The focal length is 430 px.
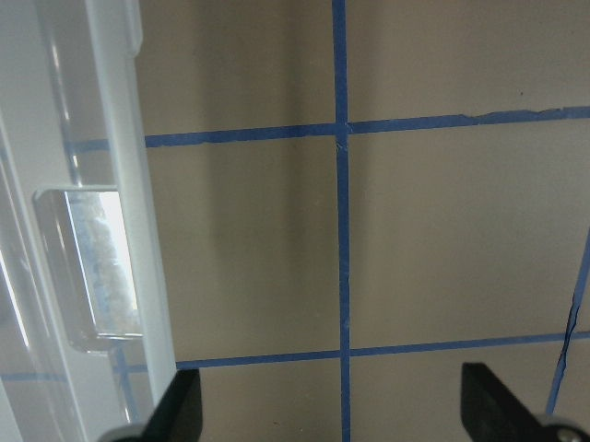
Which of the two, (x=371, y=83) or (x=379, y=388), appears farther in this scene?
(x=379, y=388)

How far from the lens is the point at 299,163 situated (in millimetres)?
374

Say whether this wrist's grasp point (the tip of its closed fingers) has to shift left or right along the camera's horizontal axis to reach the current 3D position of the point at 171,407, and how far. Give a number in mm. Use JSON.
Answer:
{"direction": "left", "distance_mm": 47}

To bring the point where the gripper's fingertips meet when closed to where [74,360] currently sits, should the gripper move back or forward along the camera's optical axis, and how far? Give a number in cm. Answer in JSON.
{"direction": "forward", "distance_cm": 6.9}

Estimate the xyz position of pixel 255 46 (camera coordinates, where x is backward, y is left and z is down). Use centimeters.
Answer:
(-33.5, 3.2, -13.7)

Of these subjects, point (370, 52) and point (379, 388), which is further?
point (379, 388)

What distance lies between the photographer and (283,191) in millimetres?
383

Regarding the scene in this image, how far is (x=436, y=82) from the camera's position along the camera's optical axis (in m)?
0.351

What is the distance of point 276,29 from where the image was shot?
331 millimetres

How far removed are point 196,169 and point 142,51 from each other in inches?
4.01

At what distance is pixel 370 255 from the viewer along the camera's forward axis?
0.413 metres

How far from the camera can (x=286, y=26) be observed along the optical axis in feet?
1.083

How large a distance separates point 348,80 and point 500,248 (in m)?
0.220

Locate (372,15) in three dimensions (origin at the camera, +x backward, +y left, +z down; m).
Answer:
(-0.329, -0.058, -0.159)

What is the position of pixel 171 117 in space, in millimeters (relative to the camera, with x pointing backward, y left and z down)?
(-354, 104, -86)

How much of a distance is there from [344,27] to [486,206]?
20.5 centimetres

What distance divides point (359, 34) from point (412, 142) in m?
0.099

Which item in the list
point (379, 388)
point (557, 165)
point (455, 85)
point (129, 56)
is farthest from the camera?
point (379, 388)

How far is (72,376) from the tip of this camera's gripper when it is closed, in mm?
154

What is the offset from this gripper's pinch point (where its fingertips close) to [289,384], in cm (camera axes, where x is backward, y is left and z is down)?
(-31.3, 2.1, 12.3)

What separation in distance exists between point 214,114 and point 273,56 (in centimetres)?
6.7

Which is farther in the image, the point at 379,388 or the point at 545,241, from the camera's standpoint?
the point at 379,388

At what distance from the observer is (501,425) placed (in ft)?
0.382

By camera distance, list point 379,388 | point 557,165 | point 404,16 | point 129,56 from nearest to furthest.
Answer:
point 129,56 < point 404,16 < point 557,165 < point 379,388

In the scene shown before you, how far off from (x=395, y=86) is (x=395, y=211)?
0.365 ft

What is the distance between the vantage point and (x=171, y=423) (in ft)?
0.369

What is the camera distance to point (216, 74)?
34.2 centimetres
